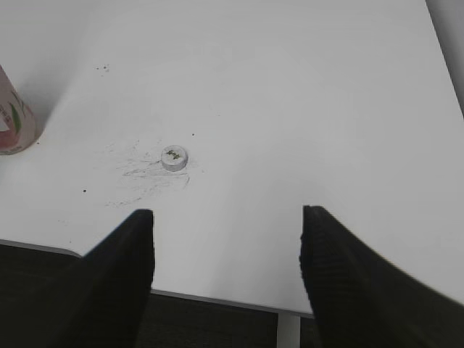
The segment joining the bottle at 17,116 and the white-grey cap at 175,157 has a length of 17.3 centimeters.
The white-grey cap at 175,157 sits 40.4 centimeters from the camera.
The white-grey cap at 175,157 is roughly 2.9 centimeters across.
